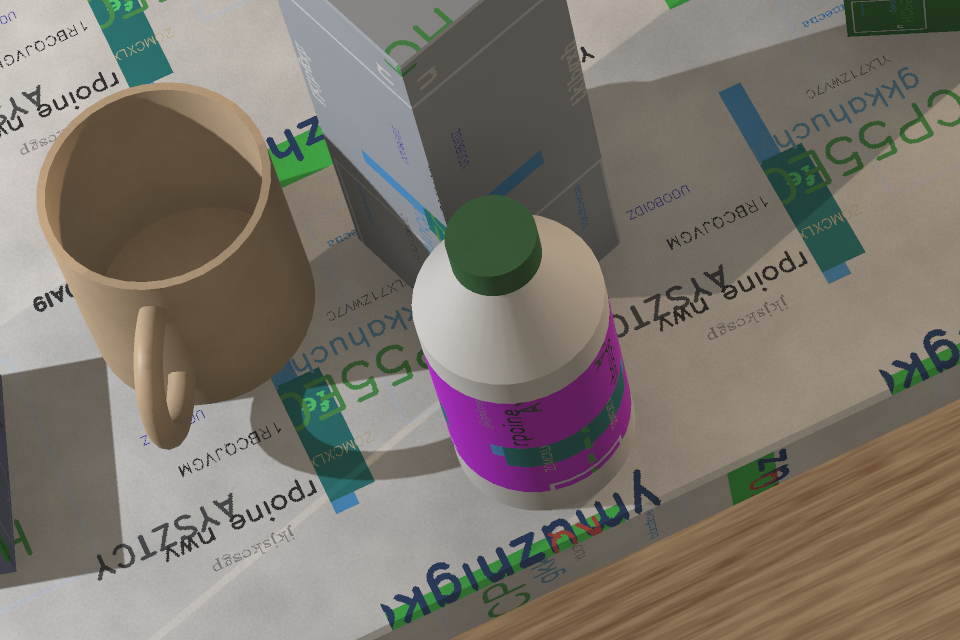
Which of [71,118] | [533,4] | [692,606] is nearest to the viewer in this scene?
[533,4]

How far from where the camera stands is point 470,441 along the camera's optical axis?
136.8cm

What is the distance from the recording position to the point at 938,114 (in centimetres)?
145.3

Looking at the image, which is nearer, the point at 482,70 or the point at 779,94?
the point at 482,70

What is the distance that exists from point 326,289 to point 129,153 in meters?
0.087

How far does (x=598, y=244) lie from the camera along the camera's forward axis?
1434 mm

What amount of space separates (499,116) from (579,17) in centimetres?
17.8

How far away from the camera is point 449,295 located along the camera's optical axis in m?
1.313

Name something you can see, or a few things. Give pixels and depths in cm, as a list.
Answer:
- mug (166, 219): 147.2 cm

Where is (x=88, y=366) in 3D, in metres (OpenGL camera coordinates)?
(-0.140, -0.017, -1.453)

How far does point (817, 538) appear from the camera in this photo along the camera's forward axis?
7.777ft

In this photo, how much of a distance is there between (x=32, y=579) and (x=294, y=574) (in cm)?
9.3

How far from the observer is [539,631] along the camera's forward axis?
2.367 metres

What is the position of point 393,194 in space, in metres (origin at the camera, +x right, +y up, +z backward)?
(-0.029, 0.043, -1.376)

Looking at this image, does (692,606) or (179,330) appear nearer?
(179,330)

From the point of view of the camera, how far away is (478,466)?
1385 millimetres

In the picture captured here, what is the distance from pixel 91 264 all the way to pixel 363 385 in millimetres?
108

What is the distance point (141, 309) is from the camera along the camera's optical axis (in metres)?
1.375
